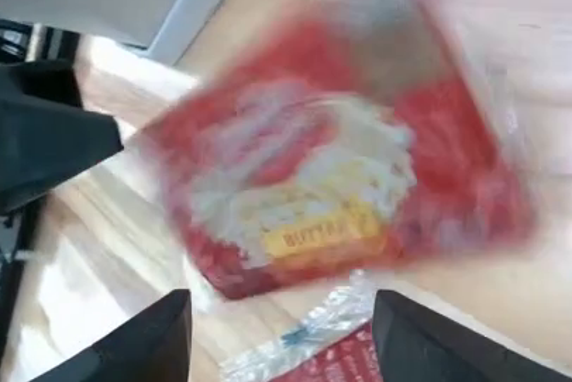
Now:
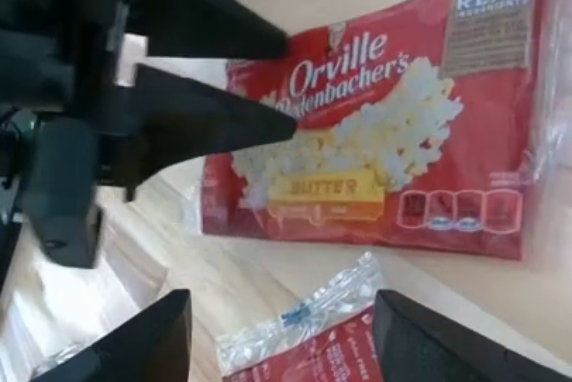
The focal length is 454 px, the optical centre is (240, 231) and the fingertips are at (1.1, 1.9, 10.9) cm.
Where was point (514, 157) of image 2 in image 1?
[488, 169]
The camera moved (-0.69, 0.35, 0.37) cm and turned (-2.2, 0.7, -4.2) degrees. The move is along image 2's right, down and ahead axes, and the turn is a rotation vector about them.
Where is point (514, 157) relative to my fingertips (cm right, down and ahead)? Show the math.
Match in image 1: (488, 169)
Lens distortion: small
Without the rotation = (488, 169) rotated by (2.2, -0.7, 4.2) degrees = (487, 170)
Shift in x = 487 - 514 = -27 px
Pixels from centre = 487 - 240 = 247 px
Depth = (focal length * move right - pixels from centre * move ahead) / shift = (454 * (-0.69) - 247 * 0.37) / (-27) = (-313.26 - 91.39) / (-27) = -404.65 / (-27) = 15.0 cm
Right of the camera ~ 9.2 cm
Down from the camera ~ -2.5 cm
Offset = (right, down, depth) - fingertips = (9.2, -2.5, 15.0) - (1.1, 1.9, 10.9) = (8.1, -4.4, 4.1) cm
Would the fingertips close on that exact spot? no
